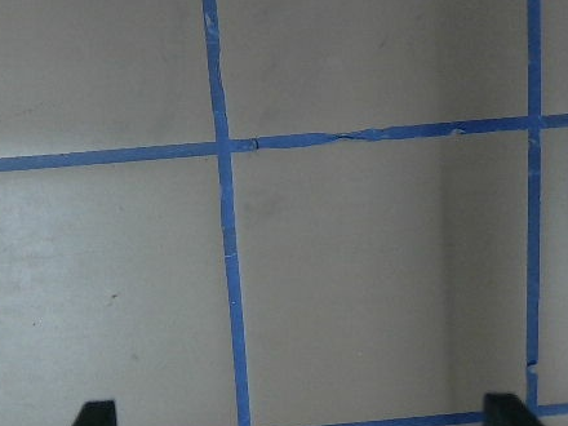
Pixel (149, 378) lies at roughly 48 centimeters from the camera.
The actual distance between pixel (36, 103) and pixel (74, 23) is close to 6 centimeters.
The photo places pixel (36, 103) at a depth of 43 centimeters.
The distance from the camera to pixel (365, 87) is 45 centimeters.
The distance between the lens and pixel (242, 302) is 47 centimeters.
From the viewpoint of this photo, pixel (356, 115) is 45 centimeters away.
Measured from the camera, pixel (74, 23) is 42 centimeters away.
